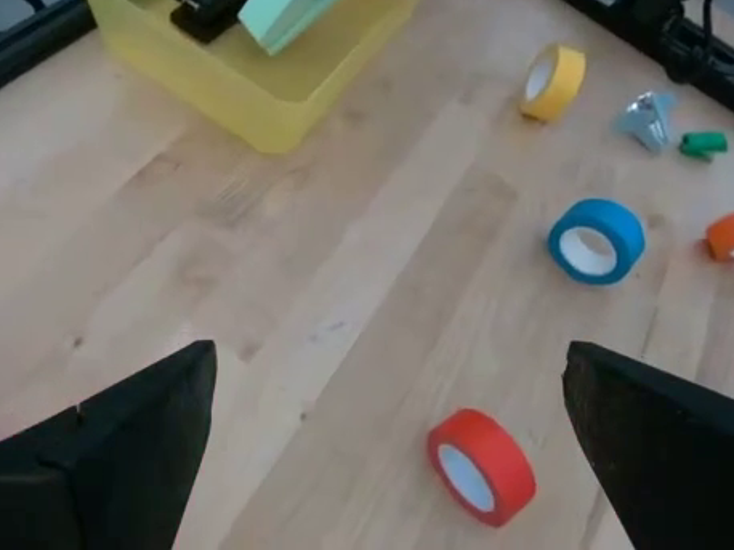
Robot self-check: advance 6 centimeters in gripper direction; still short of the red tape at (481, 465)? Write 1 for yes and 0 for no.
1
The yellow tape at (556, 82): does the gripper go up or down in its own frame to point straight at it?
Up.
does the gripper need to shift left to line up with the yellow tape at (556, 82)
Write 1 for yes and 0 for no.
0
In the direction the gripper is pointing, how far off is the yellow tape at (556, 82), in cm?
37.1 centimeters.
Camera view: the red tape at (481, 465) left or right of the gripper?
Right.
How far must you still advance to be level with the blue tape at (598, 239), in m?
0.272 meters.
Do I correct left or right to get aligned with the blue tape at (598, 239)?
Right.
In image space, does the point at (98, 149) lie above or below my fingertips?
Above.
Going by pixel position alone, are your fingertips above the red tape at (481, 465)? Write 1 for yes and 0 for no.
1.
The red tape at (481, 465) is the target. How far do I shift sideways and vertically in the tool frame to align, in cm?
6.4 centimeters right and 13.3 centimeters down.
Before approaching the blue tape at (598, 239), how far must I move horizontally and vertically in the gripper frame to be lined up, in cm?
18.3 centimeters right and 5.6 centimeters down.
